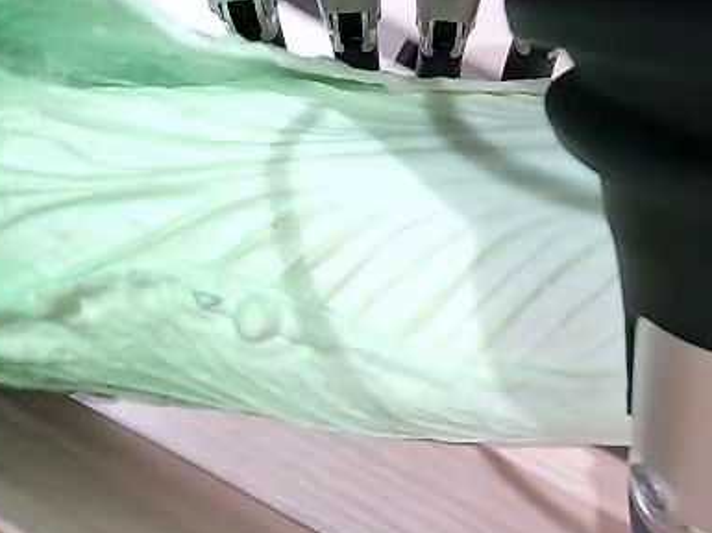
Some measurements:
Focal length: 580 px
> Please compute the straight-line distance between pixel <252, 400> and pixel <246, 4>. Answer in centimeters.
9.0 cm.
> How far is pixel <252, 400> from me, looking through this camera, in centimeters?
10.0 cm.
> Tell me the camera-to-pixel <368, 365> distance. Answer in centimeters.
9.6 cm.
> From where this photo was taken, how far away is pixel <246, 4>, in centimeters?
13.4 cm.
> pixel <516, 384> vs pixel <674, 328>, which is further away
Pixel <516, 384>.
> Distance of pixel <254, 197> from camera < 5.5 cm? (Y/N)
N.
